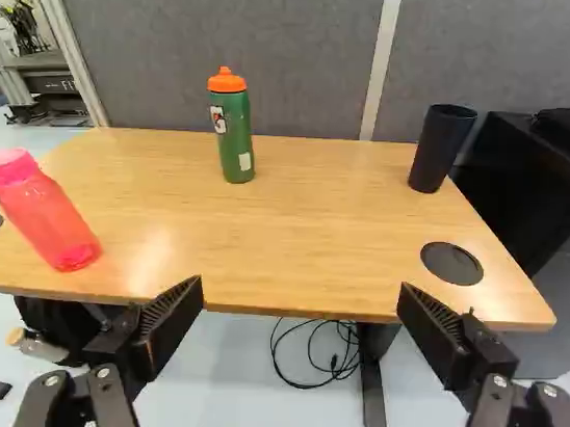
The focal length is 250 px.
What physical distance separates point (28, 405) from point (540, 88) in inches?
43.30

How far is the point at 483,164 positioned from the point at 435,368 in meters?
0.820

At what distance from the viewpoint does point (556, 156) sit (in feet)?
1.583

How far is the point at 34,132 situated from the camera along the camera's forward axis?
2.832 meters

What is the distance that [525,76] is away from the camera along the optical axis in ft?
2.172

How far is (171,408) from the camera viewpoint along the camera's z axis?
790mm

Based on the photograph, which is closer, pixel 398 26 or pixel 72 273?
pixel 72 273

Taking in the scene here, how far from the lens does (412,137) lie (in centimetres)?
80.4

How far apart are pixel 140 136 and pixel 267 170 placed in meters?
0.451

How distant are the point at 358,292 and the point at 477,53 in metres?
0.746

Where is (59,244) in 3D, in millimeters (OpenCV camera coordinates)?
(-322, 46, 369)

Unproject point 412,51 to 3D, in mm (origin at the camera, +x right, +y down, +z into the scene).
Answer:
(344, -436, 672)

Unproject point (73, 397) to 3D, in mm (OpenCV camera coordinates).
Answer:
(-87, 75, 99)

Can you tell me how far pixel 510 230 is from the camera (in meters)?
0.591

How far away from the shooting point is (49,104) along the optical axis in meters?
2.921

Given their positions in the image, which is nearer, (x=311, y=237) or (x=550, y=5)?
(x=311, y=237)

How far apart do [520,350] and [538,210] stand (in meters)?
0.495

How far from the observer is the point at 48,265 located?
0.401 metres

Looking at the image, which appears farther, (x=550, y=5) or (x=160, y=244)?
(x=550, y=5)

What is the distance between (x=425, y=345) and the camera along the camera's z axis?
0.440 feet

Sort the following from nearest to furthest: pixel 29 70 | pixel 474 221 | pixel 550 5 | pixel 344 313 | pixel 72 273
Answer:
pixel 344 313, pixel 72 273, pixel 474 221, pixel 550 5, pixel 29 70

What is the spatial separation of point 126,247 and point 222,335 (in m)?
0.697

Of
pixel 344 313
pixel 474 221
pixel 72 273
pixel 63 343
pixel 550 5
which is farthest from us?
pixel 63 343
